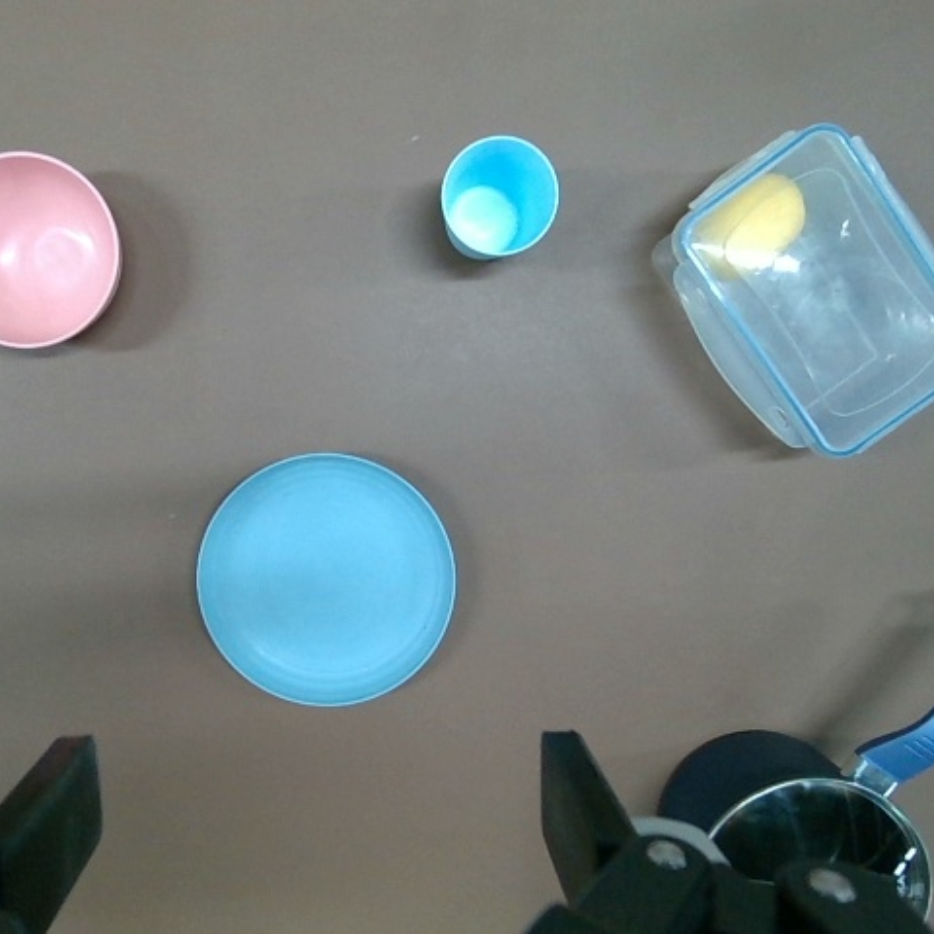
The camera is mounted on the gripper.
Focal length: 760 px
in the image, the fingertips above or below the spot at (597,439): below
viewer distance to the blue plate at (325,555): 24 in
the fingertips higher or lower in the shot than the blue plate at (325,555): lower
